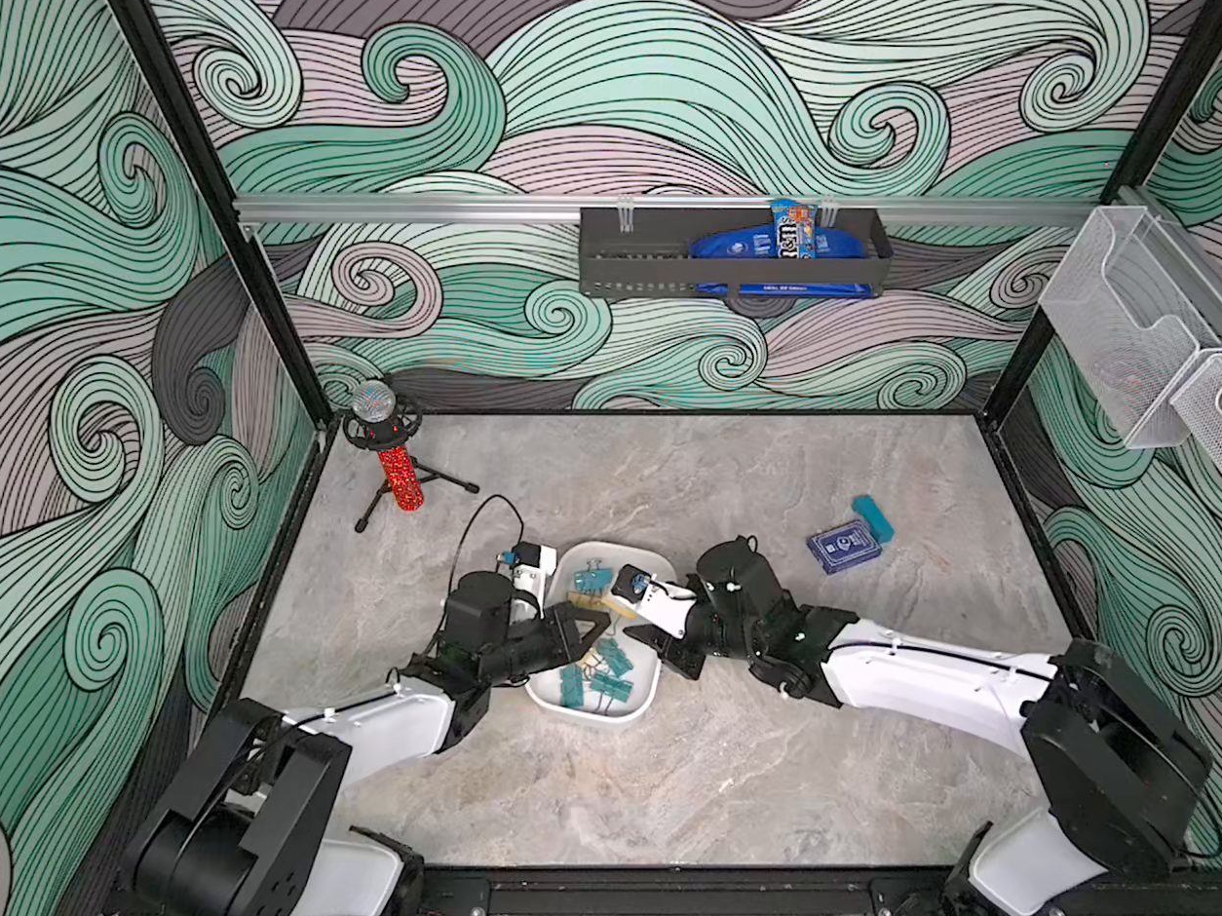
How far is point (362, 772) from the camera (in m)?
0.533
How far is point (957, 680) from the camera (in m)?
0.521
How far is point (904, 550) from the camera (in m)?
1.057
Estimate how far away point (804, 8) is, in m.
0.809
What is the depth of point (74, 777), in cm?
71.9
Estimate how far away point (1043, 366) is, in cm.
115.4
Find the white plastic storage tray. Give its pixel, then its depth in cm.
(619, 677), 92.0 cm
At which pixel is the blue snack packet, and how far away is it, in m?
(794, 221), 0.921 m
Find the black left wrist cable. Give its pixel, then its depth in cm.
(454, 571), 69.3 cm
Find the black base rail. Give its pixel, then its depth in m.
(438, 911), 0.749 m
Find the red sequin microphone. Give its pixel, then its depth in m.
(380, 421), 0.877 m
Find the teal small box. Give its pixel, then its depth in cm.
(880, 526), 106.8 cm
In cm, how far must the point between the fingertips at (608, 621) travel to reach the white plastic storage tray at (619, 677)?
10.0
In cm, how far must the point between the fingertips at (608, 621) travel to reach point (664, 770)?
18.9
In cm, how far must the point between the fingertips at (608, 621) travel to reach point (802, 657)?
30.1
